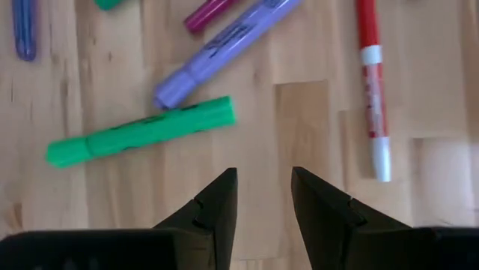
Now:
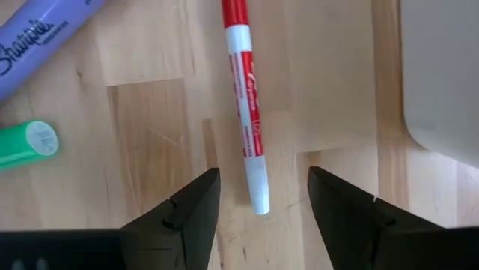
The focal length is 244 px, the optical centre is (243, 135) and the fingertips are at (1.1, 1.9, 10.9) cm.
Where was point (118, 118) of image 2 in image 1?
[280, 108]
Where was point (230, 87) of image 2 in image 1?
[360, 88]
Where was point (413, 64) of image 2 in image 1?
out of view
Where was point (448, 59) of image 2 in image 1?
out of view
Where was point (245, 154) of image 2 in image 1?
[374, 135]
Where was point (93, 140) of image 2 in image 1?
[260, 121]
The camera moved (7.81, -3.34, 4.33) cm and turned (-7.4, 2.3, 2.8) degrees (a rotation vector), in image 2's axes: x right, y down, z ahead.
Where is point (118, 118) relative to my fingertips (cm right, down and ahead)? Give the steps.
In image 1: (280, 108)
Lens distortion: small
Without the rotation = (280, 108) rotated by (7.4, -2.3, -2.8) degrees = (269, 74)
Shift in x = 269 - 118 = 151 px
Pixels from centre = 269 - 243 = 26 px
Depth = (focal length * move right - pixels from centre * move ahead) / shift = (244 * 7.81 - 26 * 4.33) / 151 = (1905.64 - 112.58) / 151 = 1793.06 / 151 = 11.9 cm
Right of the camera = (x - centre x) * depth / focal length = (118 - 243) * 11.9 / 244 = -6.1 cm
Down from the camera = (y - centre y) * depth / focal length = (118 - 135) * 11.9 / 244 = -0.8 cm
From the fingertips = (right, down, depth) - fingertips = (-6.1, -0.8, 11.9) - (1.1, 1.9, 10.9) = (-7.2, -2.7, 1.0) cm
If I closed now, would that point be between the fingertips? no
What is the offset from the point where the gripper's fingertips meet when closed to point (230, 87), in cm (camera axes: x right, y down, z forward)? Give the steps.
In image 1: (360, 88)
Lens distortion: small
Without the rotation = (360, 88) rotated by (7.4, -2.3, -2.8) degrees = (349, 50)
Shift in x = 349 - 230 = 119 px
Pixels from centre = 349 - 243 = 106 px
Depth = (focal length * move right - pixels from centre * move ahead) / shift = (244 * 7.81 - 106 * 4.33) / 119 = (1905.64 - 458.98) / 119 = 1446.66 / 119 = 12.2 cm
Right of the camera = (x - centre x) * depth / focal length = (230 - 243) * 12.2 / 244 = -0.7 cm
Down from the camera = (y - centre y) * depth / focal length = (87 - 135) * 12.2 / 244 = -2.4 cm
From the fingertips = (right, down, depth) - fingertips = (-0.7, -2.4, 12.2) - (1.1, 1.9, 10.9) = (-1.8, -4.3, 1.3) cm
If I closed now, would that point be between the fingertips? no
